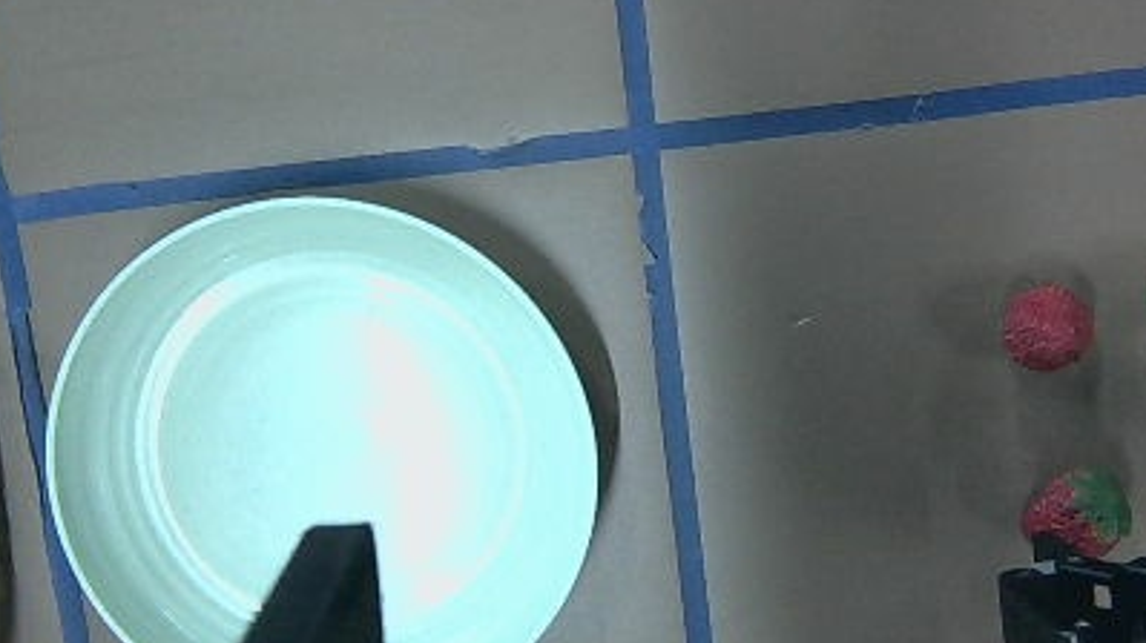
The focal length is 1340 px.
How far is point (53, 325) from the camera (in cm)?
49.7
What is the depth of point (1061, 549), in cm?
47.7
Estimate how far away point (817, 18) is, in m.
0.476
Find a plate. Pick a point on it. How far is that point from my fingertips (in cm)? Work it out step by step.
Where the fingertips would meet: at (780, 556), depth ≈ 15.9 cm
Plate: at (305, 363), depth ≈ 49.3 cm
Ahead = object depth - fingertip depth = 49.3 - 15.9 = 33.4 cm
Right of the fingertips ≈ -15.0 cm
Down from the fingertips ≈ 1.0 cm
Total distance = √(ahead² + right² + down²) = √(33.4² + (-15.0)² + 1.0²) = 36.6 cm
